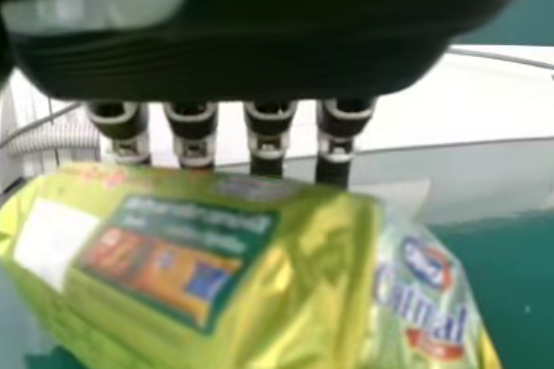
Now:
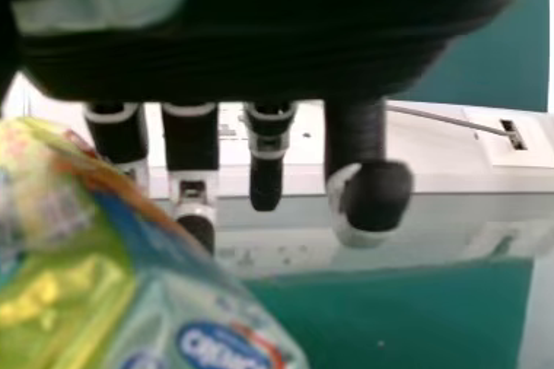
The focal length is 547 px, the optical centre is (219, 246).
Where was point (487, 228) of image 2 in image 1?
out of view
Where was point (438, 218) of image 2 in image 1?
[523, 166]
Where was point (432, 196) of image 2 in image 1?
[513, 143]
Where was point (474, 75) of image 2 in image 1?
[544, 14]
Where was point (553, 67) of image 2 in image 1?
out of view
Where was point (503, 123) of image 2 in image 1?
out of view
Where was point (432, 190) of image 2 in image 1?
[512, 137]
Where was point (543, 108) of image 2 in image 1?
out of view
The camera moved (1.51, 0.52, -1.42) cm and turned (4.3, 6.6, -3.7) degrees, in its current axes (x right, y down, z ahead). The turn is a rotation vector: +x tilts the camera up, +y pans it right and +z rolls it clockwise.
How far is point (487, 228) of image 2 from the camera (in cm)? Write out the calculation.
Same point in image 1: out of view, so can't triangulate
Depth by eye ≈ 46.0 cm
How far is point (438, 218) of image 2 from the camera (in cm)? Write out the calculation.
Same point in image 1: (523, 166)
Lens distortion: too large to triangulate
Depth by eye ≈ 48.3 cm
